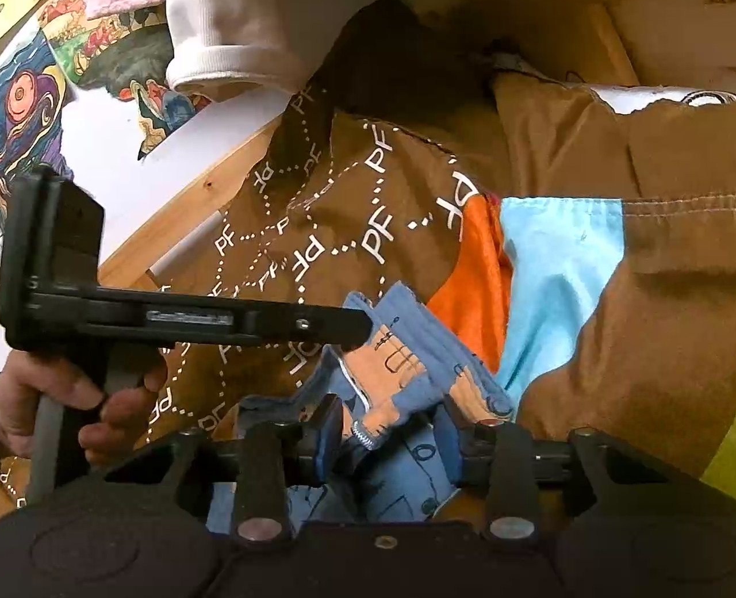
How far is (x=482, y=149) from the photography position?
0.285m

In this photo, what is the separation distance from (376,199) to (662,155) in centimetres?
18.5

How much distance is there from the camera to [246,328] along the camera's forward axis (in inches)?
7.00

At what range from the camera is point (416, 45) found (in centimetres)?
35.9

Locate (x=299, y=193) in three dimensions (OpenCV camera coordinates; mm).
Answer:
(-69, -105, 416)

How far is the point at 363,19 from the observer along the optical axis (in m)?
0.387

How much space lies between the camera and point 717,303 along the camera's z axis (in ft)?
0.269

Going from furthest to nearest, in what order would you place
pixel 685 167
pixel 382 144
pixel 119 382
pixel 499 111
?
pixel 382 144, pixel 499 111, pixel 119 382, pixel 685 167

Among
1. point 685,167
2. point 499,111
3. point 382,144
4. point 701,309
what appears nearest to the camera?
point 701,309

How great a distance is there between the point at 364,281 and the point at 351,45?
280mm

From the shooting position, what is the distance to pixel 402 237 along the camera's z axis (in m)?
0.254

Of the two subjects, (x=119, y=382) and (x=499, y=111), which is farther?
(x=499, y=111)

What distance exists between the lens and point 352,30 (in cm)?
39.3

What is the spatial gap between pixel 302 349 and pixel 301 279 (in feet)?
0.172

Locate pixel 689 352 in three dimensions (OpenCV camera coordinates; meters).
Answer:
(0.080, 0.014, 0.085)

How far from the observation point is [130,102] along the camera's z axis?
1.770ft

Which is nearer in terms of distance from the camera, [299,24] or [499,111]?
[499,111]

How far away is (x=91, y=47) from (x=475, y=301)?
2.275 ft

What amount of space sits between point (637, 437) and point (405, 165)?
213 mm

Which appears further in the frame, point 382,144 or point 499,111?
point 382,144

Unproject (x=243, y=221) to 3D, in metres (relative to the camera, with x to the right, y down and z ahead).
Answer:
(-0.149, -0.093, 0.493)

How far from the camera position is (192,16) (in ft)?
0.865

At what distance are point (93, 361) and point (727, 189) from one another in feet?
0.855
